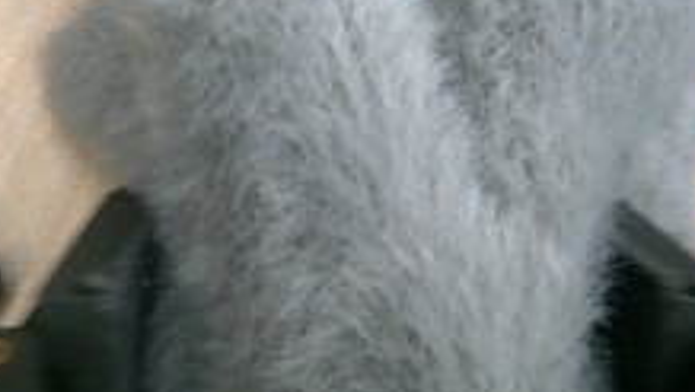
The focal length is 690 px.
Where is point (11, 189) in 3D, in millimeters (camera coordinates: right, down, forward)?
(-53, -1, 105)

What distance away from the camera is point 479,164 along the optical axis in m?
0.08

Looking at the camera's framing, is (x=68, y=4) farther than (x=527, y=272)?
Yes

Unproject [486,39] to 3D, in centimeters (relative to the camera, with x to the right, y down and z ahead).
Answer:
(1.6, -1.9, 8.4)

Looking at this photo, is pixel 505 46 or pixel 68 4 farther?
pixel 68 4

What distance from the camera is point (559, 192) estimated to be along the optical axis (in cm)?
8.3

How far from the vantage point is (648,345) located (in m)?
0.08

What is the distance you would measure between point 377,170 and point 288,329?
0.066 feet

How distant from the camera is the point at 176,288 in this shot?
0.276 feet

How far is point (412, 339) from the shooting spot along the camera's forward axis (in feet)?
0.25

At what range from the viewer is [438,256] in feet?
0.25

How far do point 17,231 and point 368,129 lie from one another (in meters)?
0.06

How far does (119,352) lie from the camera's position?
0.231 ft

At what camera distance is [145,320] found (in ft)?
0.27

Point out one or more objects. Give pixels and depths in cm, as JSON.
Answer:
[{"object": "grey fluff", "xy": [368, 122], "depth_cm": 7.8}]
